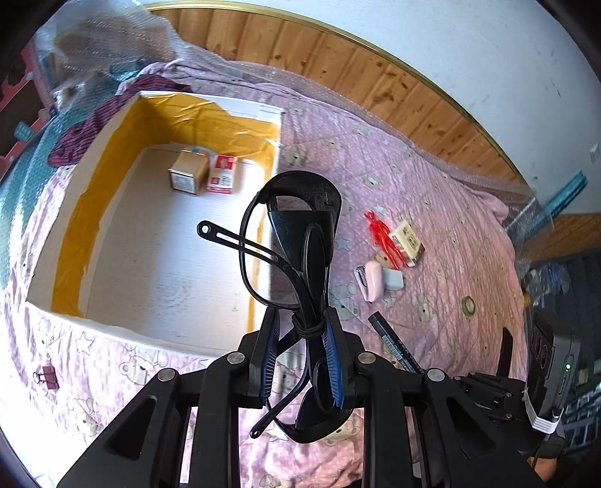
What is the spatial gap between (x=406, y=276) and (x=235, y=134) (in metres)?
0.38

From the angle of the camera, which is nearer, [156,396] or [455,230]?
[156,396]

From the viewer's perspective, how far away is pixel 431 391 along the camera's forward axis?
5.6cm

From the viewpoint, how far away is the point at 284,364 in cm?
25.8

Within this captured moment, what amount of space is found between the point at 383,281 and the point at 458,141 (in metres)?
0.60

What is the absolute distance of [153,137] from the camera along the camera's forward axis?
0.946 feet

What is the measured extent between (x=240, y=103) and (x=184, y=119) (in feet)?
0.30

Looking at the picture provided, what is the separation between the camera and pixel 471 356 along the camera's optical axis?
1.227 ft

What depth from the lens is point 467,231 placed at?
0.56 m

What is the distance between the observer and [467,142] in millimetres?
541

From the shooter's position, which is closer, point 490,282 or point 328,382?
point 328,382

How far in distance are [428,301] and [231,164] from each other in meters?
0.42

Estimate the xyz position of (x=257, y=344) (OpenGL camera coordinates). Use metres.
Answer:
(-0.017, -0.034, -0.083)

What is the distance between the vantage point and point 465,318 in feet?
1.34

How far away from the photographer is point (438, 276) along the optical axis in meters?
0.43

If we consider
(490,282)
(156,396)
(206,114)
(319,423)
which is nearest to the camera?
(156,396)

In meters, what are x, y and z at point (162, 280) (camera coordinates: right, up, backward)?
(-0.170, -0.032, -0.248)

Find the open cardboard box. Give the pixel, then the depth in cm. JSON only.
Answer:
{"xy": [113, 195], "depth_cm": 23.9}
